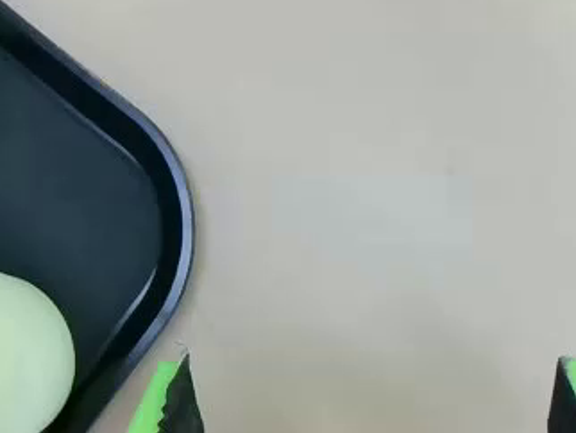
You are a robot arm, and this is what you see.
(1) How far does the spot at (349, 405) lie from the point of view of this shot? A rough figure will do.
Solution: Its depth is about 24 cm.
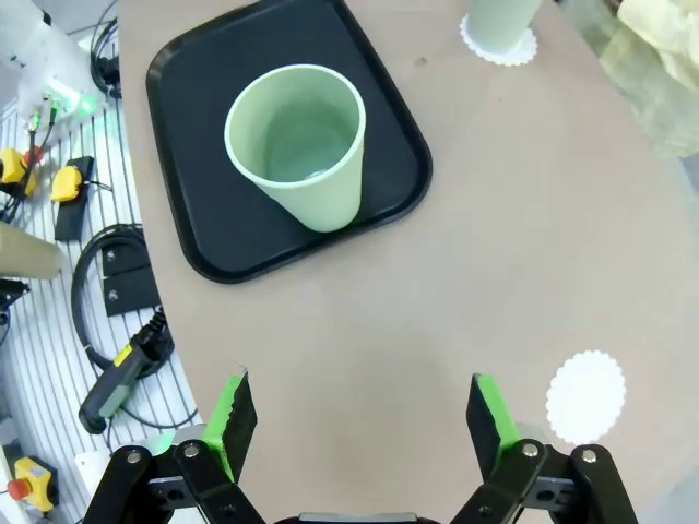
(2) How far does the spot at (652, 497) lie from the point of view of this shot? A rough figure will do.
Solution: Its depth is about 31 cm.
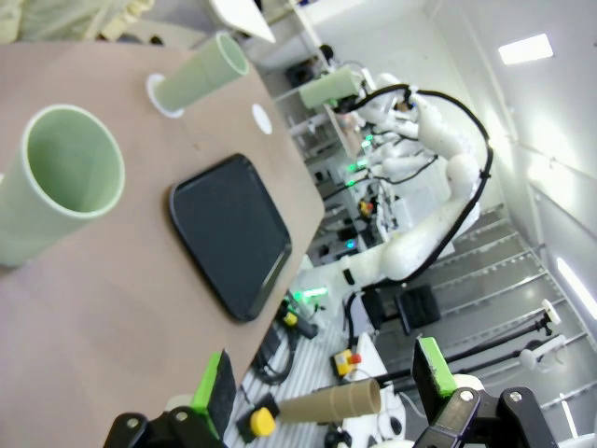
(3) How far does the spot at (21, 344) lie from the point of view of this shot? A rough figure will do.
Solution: Its depth is about 23 cm.
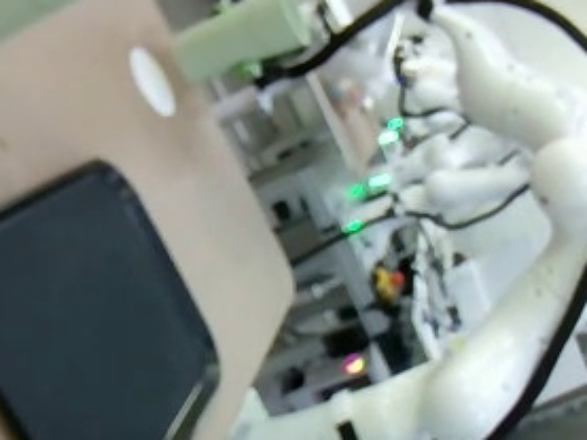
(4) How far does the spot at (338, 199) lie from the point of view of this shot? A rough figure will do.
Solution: Its depth is about 274 cm.
